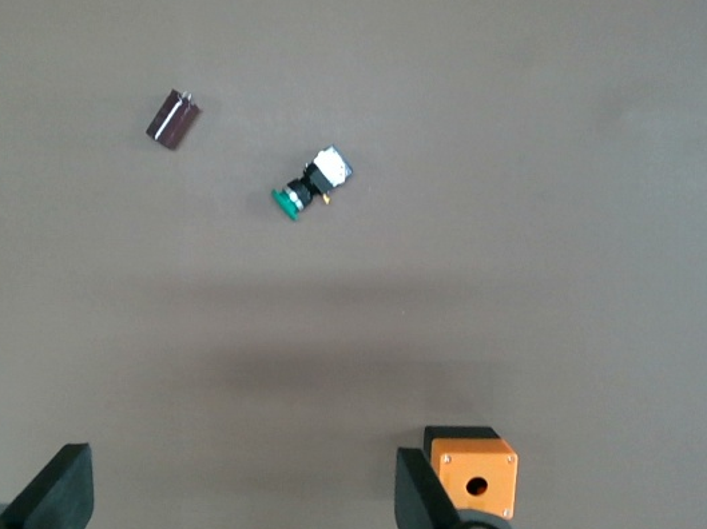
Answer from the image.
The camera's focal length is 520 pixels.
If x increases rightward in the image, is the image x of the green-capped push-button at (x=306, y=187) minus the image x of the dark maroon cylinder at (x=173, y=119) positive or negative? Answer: positive
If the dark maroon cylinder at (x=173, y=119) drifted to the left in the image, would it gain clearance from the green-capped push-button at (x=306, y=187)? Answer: yes
